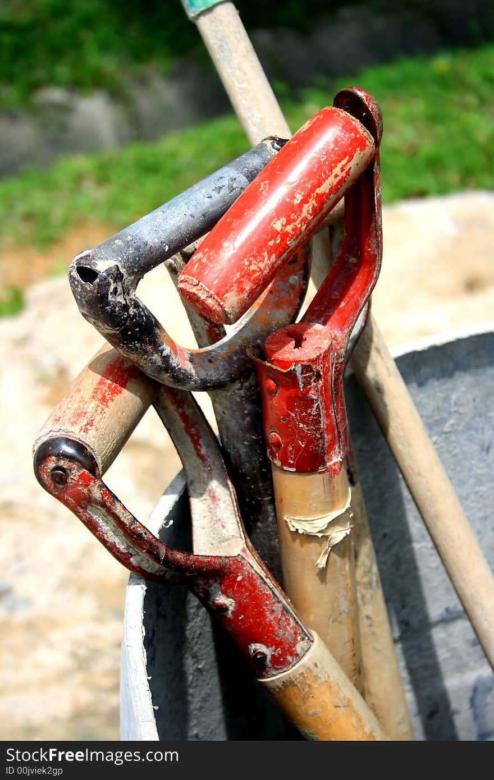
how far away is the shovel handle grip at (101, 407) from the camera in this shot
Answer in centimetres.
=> 82.6
